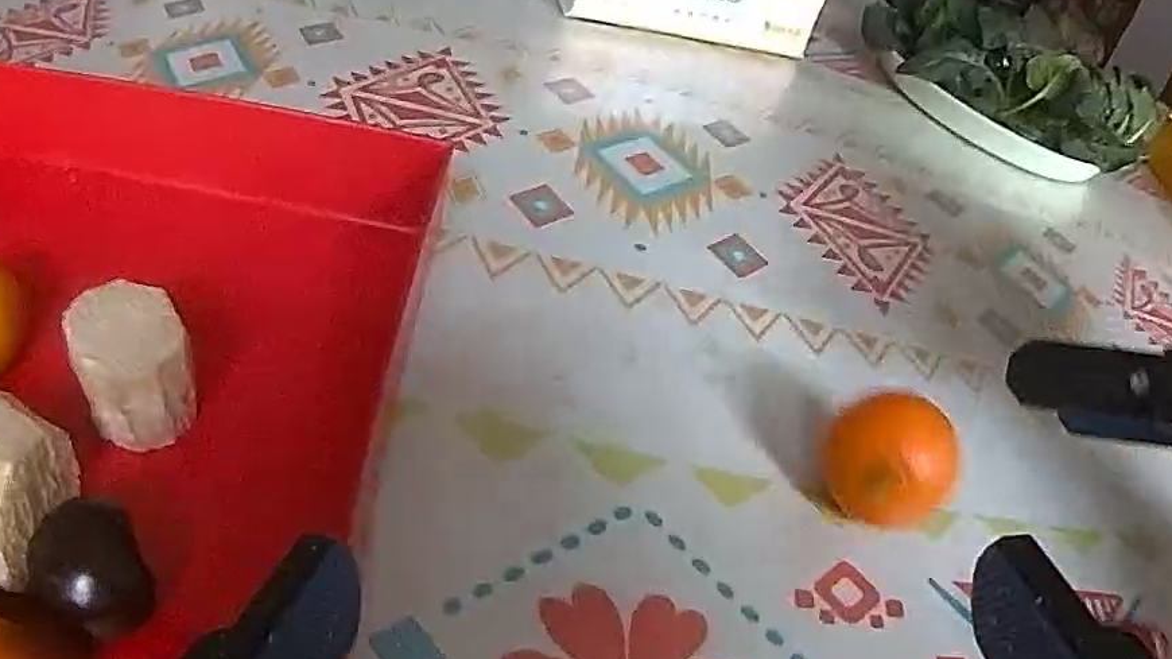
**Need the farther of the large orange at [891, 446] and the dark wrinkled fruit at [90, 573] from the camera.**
large orange

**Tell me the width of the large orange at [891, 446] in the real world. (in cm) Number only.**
3.5

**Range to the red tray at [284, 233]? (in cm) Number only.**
22.7

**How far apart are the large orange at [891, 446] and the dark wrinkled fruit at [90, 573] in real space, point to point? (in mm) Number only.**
180

